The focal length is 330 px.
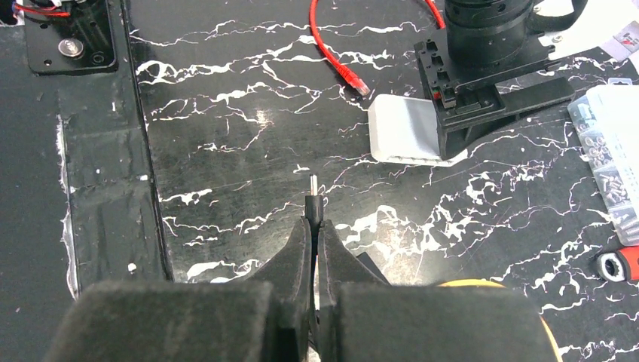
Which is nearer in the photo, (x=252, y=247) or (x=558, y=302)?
(x=252, y=247)

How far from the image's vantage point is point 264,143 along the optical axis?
32.5 cm

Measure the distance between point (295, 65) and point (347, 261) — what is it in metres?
0.310

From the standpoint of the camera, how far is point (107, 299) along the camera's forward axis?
0.033m

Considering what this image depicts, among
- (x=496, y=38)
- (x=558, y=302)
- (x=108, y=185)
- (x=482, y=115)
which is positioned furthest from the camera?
(x=558, y=302)

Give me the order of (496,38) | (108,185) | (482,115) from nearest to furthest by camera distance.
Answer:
(496,38)
(482,115)
(108,185)

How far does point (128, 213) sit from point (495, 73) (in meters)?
0.322

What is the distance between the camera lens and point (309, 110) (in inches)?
13.69

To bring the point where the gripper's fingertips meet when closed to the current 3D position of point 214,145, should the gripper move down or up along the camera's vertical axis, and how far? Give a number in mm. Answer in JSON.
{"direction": "up", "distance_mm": 55}

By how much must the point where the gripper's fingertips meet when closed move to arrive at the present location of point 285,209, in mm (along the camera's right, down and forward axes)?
(-24, 6, 160)

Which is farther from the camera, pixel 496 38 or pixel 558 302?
pixel 558 302

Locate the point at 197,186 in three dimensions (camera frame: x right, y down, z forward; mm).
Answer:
(-112, 2, 297)

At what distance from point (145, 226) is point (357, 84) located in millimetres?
253

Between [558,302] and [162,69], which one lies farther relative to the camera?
[558,302]

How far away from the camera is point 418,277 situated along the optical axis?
0.319 m

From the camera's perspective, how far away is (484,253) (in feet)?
1.130

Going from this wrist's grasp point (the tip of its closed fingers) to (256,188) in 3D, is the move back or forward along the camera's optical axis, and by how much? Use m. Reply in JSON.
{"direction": "forward", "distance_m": 0.160}

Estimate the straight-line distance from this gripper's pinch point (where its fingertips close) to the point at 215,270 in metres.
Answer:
0.163

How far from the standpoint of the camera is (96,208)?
0.898 ft

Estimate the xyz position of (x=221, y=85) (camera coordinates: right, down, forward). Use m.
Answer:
(-0.101, -0.101, 0.333)

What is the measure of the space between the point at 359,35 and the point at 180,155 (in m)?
0.253

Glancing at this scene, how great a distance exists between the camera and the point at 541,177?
15.54 inches

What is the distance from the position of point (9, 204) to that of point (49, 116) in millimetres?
81

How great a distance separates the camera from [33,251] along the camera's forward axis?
0.251 metres

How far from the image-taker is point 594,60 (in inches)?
19.31

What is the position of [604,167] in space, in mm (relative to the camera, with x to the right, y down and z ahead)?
(354, -22, 402)

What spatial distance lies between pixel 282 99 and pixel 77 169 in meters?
0.198
